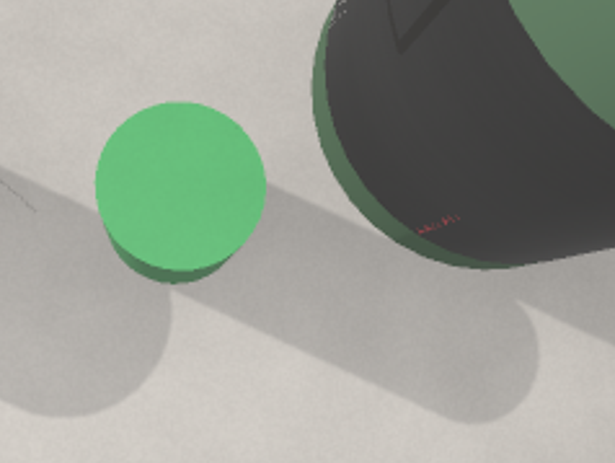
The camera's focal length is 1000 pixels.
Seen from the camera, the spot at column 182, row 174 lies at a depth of 15.0 centimeters.
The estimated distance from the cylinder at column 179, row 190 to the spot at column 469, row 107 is 5.0 centimeters.
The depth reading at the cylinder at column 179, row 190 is 15.0 centimeters.
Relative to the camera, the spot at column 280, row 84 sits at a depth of 19.0 centimeters.
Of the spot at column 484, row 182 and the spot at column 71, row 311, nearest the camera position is the spot at column 484, row 182.
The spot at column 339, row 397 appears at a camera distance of 18.5 centimeters.
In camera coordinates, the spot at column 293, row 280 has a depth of 18.6 centimeters.
